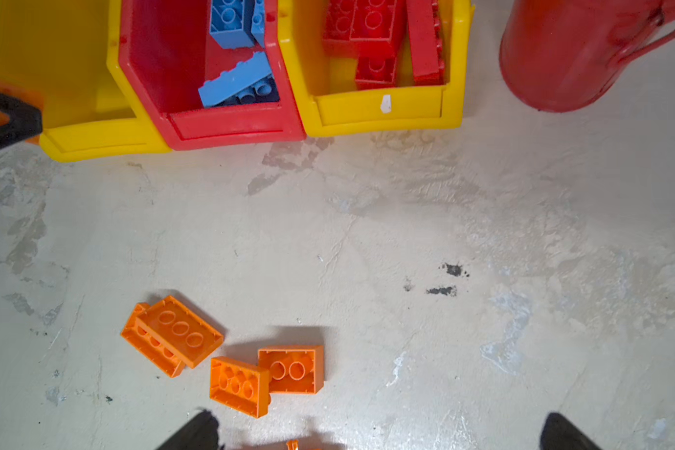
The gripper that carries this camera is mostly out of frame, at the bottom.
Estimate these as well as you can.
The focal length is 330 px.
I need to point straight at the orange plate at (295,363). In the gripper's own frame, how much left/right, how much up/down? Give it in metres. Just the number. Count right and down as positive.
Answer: -0.064, 0.103
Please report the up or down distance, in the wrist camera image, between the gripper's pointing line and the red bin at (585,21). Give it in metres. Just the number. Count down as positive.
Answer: -0.111
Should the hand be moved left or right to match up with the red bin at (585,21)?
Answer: right
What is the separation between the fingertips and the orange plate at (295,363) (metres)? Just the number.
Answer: 0.181
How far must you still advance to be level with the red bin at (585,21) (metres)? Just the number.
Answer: 0.147
